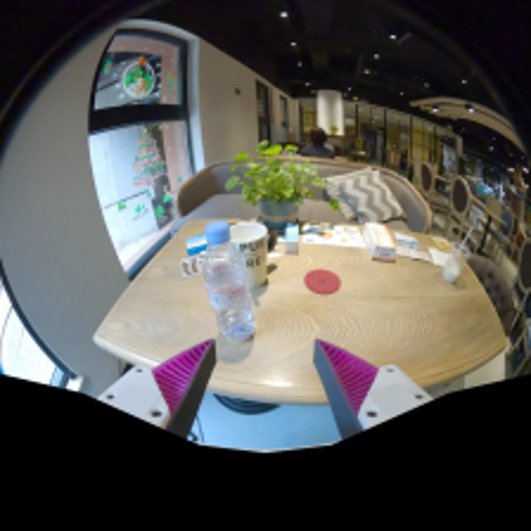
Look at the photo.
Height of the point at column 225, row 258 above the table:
6.9in.
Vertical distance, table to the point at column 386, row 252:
1.2in.
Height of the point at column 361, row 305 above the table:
0.0in.
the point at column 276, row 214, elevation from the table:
2.6in.
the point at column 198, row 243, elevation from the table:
0.9in.
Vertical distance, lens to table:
12.8in.
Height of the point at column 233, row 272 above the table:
6.0in.
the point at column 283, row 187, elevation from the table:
6.3in.
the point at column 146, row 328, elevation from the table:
0.0in.
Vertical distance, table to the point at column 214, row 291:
5.0in.
